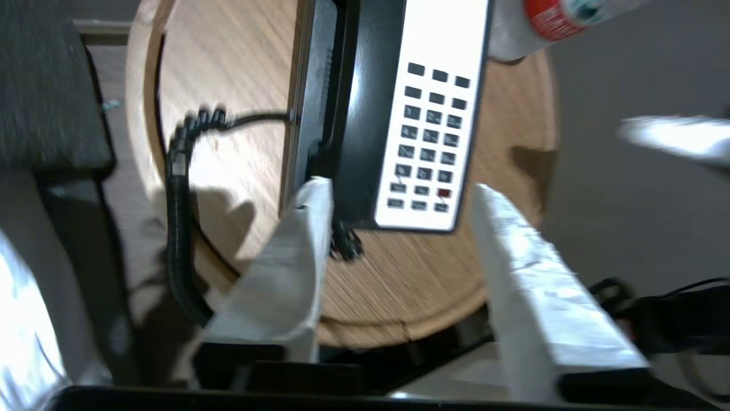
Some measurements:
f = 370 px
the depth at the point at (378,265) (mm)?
352 mm
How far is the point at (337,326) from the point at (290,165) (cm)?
14.8 cm
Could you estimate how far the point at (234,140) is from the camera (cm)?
28.5 cm
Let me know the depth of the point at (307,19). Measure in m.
0.273 m
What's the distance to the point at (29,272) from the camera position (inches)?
9.5 in
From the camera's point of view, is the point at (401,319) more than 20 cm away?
yep
